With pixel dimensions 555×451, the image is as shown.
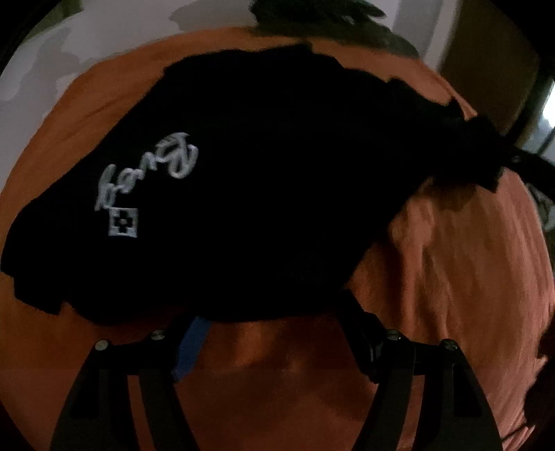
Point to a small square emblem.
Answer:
(124,222)

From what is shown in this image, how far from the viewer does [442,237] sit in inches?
6.91

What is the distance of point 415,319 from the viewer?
14.4cm

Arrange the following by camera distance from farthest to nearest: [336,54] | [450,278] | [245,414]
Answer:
[336,54] > [450,278] > [245,414]

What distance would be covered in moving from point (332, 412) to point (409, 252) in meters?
0.152

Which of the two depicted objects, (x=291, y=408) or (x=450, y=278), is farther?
(x=450, y=278)

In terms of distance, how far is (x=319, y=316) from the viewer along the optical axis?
0.487 ft

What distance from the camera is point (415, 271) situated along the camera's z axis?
0.529ft

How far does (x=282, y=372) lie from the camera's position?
131 mm

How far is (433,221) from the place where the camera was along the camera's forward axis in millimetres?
183

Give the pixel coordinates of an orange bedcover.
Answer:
(468, 278)

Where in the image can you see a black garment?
(278, 208)

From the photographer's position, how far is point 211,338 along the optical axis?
14.0 centimetres

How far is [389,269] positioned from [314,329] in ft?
0.269

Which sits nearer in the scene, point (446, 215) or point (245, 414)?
point (245, 414)

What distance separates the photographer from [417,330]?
0.460 feet

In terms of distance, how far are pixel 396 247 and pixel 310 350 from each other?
0.114m

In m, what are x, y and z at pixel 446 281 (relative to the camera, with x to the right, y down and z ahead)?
(0.166, 0.049, 0.156)

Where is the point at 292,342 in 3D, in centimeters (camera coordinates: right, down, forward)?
(1.2, 8.0, 14.1)
